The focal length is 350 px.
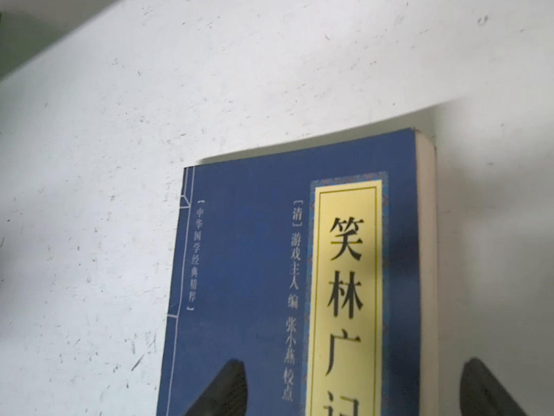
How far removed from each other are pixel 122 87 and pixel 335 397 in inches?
9.11

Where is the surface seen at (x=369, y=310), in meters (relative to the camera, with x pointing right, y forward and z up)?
(0.032, 0.117, -0.032)

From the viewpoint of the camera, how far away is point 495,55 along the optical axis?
11.3 centimetres

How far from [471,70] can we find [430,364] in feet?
0.329

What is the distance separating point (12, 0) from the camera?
1.361ft

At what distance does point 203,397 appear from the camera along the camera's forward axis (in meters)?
0.087

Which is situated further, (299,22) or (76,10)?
(76,10)

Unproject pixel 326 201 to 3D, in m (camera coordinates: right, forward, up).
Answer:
(0.020, 0.134, 0.002)

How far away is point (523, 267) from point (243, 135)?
0.140 m

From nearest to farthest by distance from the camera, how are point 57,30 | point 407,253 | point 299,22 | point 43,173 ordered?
1. point 407,253
2. point 299,22
3. point 43,173
4. point 57,30

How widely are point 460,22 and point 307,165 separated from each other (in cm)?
8.2

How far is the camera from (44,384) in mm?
263

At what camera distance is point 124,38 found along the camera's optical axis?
0.889 ft

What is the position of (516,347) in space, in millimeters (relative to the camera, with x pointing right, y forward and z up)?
(76, 101, -42)

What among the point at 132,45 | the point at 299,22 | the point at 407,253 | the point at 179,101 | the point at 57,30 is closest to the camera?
the point at 407,253

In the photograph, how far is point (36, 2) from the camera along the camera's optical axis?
0.378 metres

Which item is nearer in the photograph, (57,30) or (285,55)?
(285,55)

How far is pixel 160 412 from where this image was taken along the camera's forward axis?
0.184 meters

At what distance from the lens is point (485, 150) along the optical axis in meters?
0.113

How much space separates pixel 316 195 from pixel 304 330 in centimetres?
4.7

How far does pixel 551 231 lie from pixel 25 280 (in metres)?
0.331

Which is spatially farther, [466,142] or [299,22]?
[299,22]

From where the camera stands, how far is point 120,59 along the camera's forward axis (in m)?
0.269
